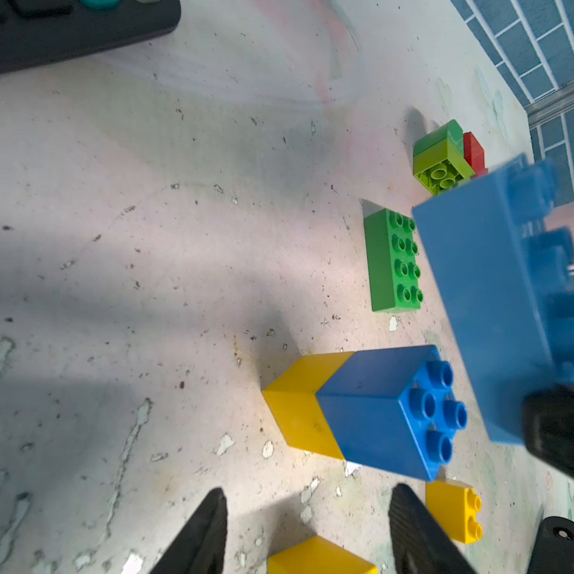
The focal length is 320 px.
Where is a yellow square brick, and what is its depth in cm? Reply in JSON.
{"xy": [315, 557], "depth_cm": 14.7}
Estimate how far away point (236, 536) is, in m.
0.137
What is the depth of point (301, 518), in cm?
16.0
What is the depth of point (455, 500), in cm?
21.8
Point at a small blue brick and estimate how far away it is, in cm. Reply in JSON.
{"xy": [394, 415], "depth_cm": 10.2}
